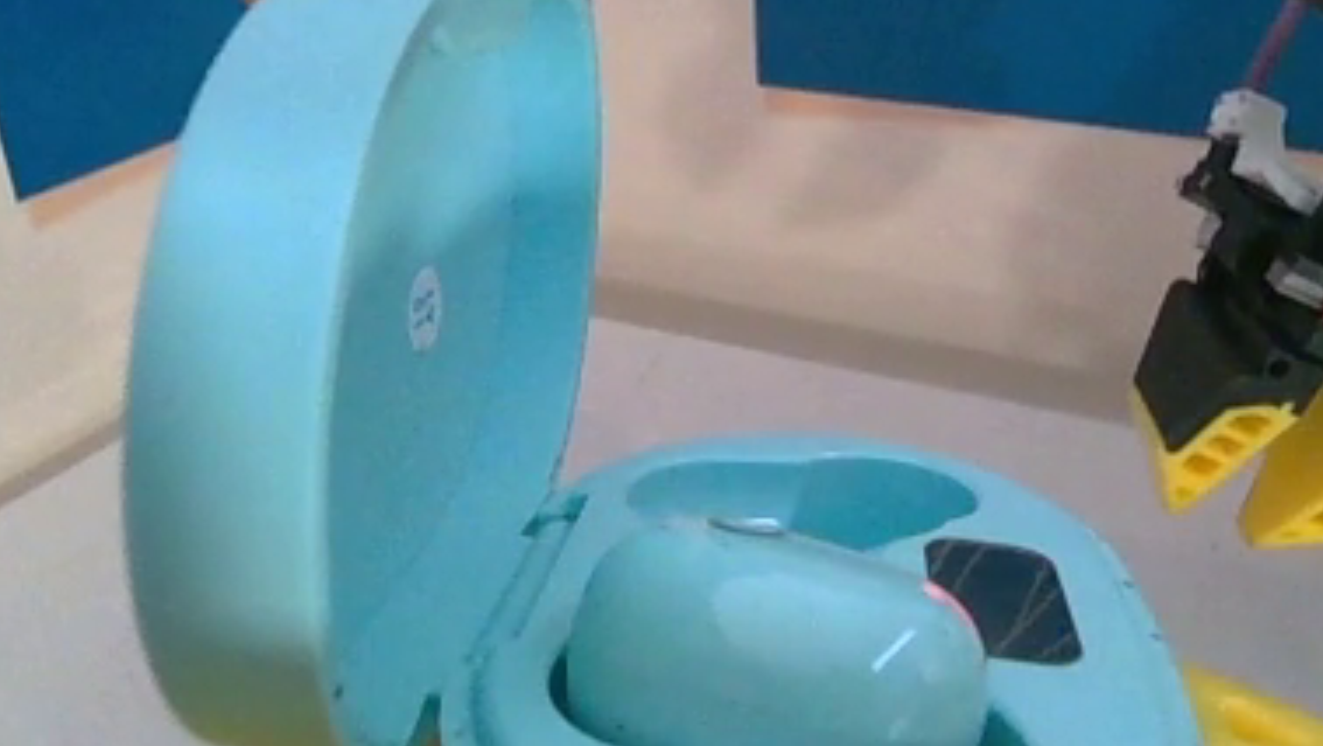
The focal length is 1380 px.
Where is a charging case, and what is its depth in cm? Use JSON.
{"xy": [365, 555], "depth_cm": 7.6}
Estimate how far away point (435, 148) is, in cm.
7.8
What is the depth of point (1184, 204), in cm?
71.1
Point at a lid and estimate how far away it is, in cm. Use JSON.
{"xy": [449, 99], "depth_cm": 7.9}
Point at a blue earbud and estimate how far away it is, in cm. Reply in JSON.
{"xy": [761, 653], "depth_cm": 6.7}
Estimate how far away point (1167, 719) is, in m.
0.071
